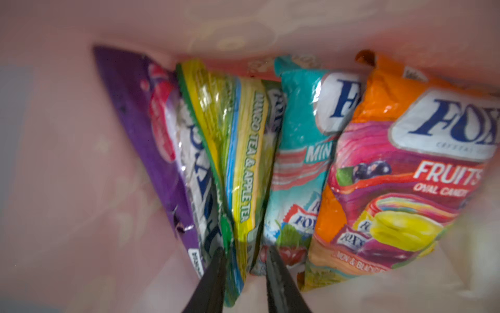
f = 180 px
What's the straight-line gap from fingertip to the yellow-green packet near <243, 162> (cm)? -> 4.7
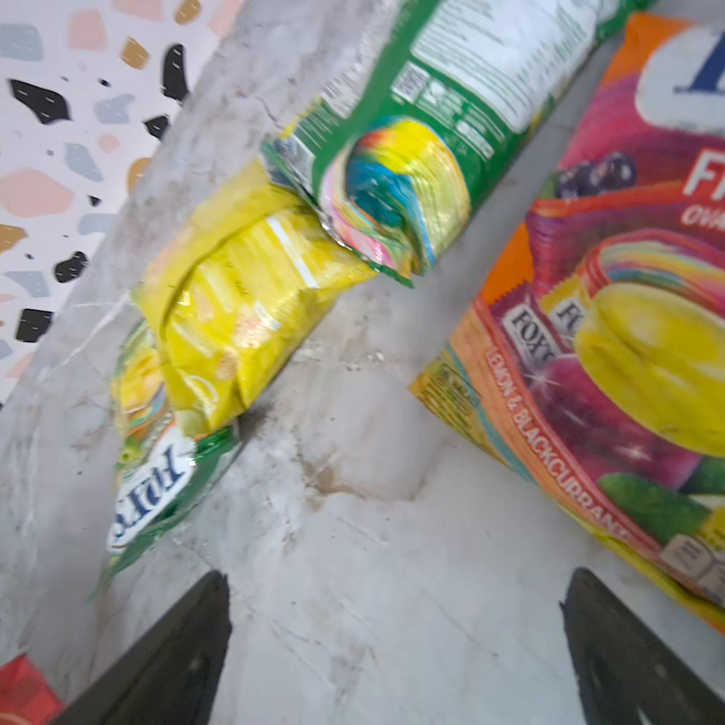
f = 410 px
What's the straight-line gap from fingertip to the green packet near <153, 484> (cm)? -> 19.7
